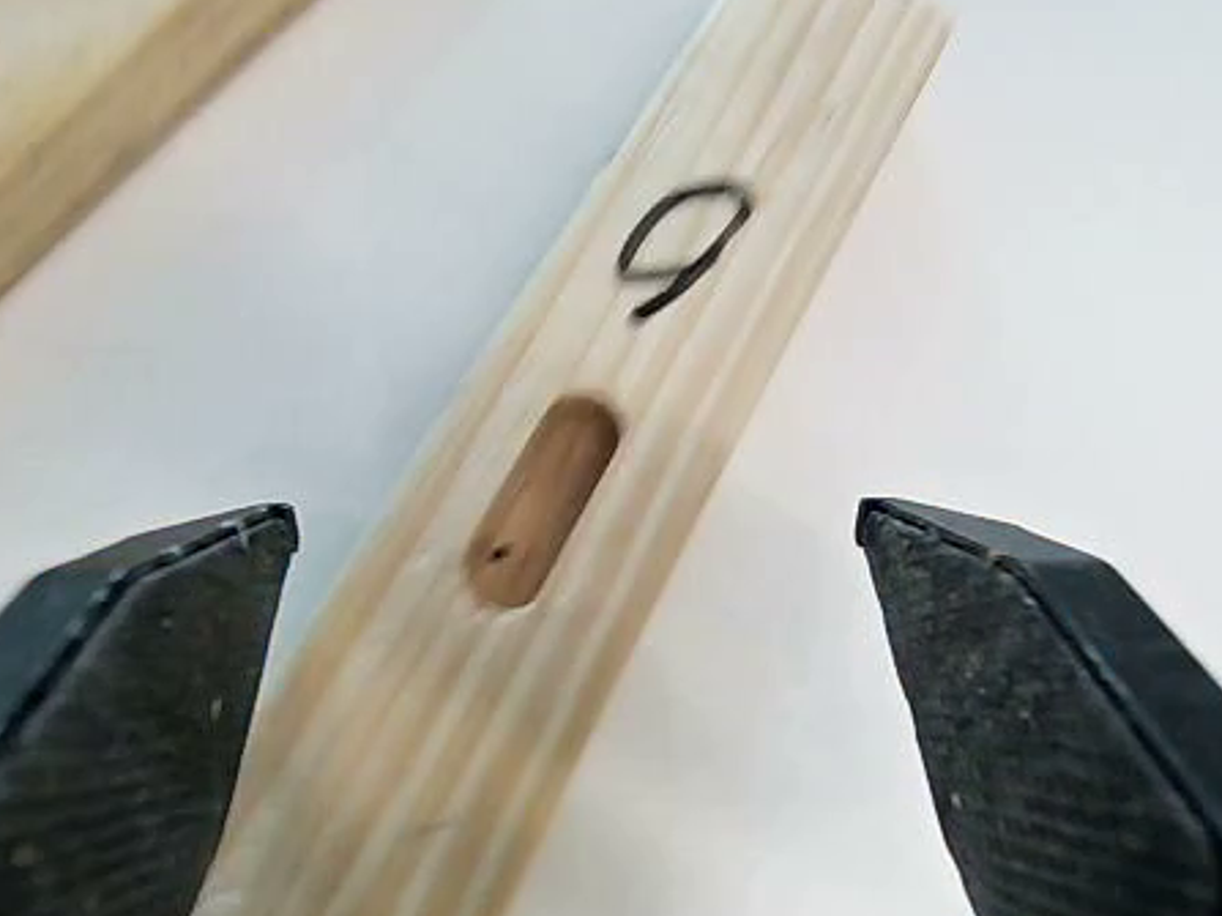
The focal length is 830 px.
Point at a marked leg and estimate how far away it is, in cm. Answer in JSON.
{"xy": [769, 116], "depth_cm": 13.9}
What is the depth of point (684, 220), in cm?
13.1
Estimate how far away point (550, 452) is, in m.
0.120
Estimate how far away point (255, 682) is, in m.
0.090
